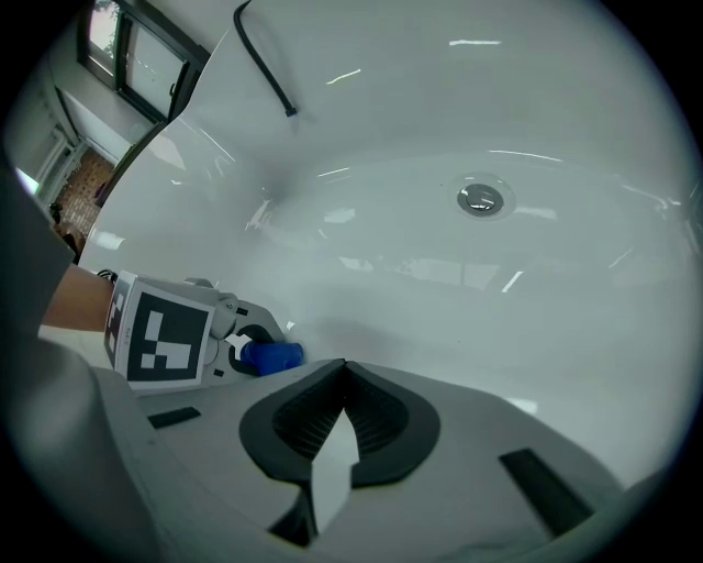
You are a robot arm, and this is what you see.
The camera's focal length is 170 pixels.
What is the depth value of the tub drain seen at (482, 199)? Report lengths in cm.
18.9 cm
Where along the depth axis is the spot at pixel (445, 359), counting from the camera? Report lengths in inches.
6.0 in
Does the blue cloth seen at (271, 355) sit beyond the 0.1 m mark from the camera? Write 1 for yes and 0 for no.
1
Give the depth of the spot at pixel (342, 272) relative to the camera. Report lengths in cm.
25.5 cm
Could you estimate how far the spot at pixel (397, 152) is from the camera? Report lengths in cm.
27.4 cm
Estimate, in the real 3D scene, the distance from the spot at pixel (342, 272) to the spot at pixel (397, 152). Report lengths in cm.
26.5 cm
